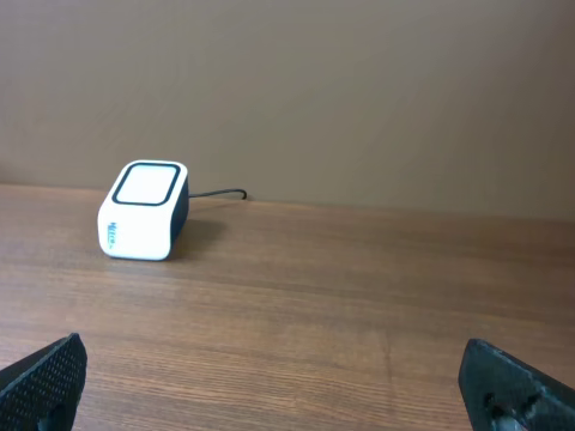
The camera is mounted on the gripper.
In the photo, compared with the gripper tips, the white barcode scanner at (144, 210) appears higher.
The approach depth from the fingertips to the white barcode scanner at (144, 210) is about 341 millimetres.
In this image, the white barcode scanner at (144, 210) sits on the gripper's left.
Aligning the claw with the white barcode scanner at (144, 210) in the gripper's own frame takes 152 millimetres left and 112 millimetres down.
